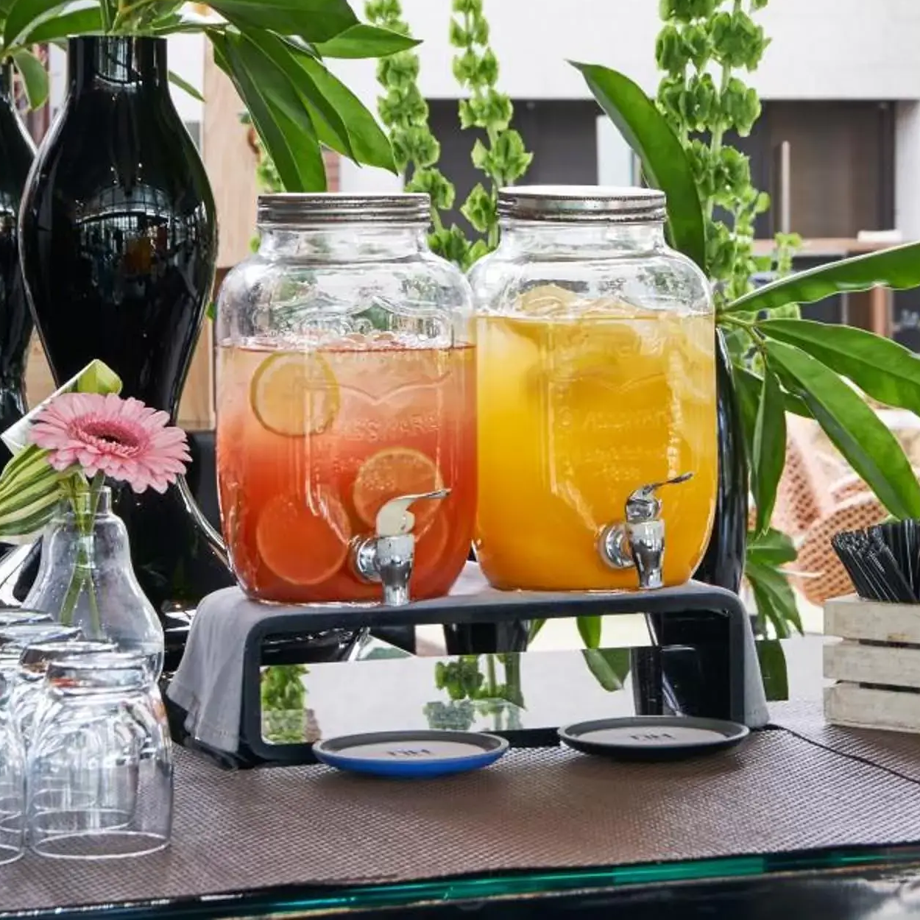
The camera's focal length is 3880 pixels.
What's the real length of the black metal stand, longest dimension (m)? Leave out the unit.
Answer:
0.36
Please work out how wide the tall black vase at (124,269) is. Answer in m. Leave out the unit.
Answer:
0.14
Given the tall black vase at (124,269) and the woven table mat at (360,832), return the one farther from the camera.
Answer:
tall black vase
How far is the black metal stand from me, looking through this camera (m)? Leave out the unit.
Answer:
2.46
